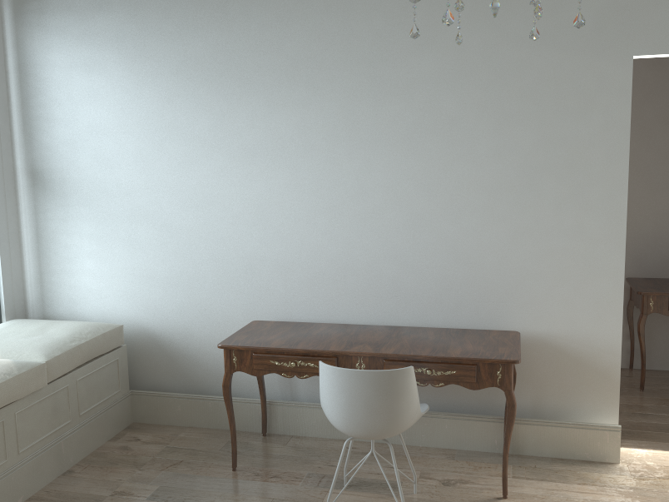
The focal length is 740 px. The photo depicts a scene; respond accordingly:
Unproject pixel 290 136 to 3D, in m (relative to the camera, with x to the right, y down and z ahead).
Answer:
(-0.24, -0.62, 4.02)

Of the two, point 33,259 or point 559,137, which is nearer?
point 559,137

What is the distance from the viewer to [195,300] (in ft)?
14.1

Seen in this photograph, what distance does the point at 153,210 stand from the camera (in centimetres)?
427

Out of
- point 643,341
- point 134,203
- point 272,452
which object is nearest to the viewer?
point 272,452

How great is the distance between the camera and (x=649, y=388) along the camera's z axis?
4907 millimetres

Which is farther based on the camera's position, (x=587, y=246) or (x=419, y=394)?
(x=419, y=394)

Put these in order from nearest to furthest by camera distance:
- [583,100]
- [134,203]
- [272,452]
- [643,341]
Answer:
[583,100], [272,452], [134,203], [643,341]

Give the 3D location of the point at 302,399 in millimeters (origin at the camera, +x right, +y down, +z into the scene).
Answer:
(-184, 850, 4216)

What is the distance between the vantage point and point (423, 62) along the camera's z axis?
380 cm

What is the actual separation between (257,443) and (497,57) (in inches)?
94.3

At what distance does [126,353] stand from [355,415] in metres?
1.83

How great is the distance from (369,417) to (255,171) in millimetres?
1652

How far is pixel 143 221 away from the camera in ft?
14.1

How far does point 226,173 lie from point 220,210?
0.69 ft

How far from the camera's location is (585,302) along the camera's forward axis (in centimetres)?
378

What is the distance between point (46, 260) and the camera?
177 inches

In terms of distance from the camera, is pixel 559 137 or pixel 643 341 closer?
pixel 559 137

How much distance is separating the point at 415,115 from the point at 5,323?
2.61 metres

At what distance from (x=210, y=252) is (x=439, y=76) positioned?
1.60m

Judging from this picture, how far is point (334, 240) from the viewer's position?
4043mm

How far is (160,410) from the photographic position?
4.34m

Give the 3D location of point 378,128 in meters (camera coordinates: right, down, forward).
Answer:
(0.23, -0.64, 3.90)
